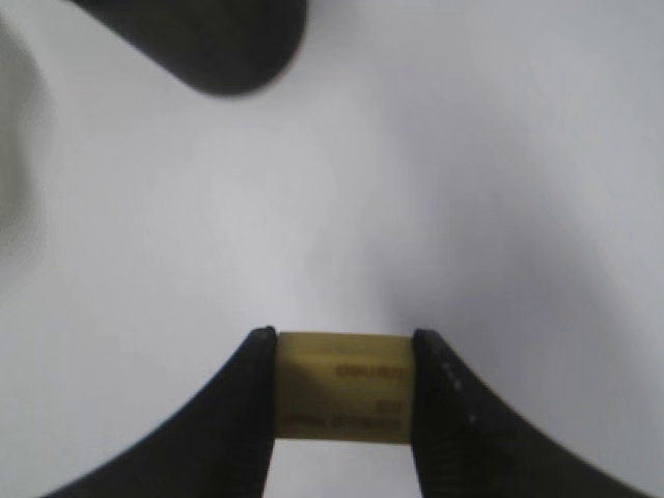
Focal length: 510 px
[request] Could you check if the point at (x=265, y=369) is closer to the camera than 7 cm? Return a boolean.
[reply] False
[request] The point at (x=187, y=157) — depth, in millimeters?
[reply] About 240 mm.
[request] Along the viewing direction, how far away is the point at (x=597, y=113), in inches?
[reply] That's 8.5 in.
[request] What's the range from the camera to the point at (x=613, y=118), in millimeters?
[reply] 216 mm.
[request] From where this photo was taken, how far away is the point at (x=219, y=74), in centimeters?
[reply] The depth is 22.4 cm.
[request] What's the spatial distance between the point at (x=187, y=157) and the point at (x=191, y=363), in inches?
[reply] Roughly 3.9 in.
